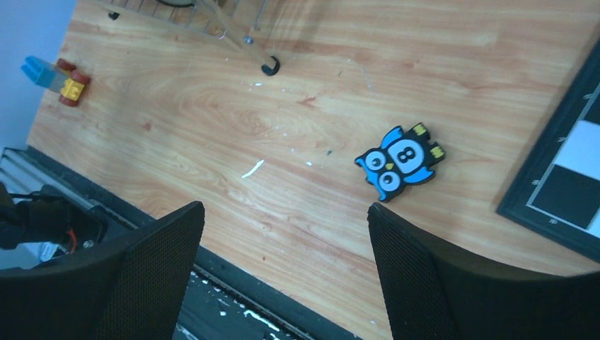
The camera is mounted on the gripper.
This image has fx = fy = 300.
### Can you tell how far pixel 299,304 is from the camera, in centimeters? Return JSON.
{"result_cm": 31.0}

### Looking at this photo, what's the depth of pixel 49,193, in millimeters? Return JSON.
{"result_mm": 529}

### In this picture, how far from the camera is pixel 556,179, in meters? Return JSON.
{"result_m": 0.217}

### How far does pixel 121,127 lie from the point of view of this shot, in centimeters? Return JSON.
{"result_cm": 48.4}

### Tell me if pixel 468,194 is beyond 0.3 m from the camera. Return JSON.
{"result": false}

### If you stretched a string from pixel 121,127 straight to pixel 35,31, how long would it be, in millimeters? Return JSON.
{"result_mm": 359}

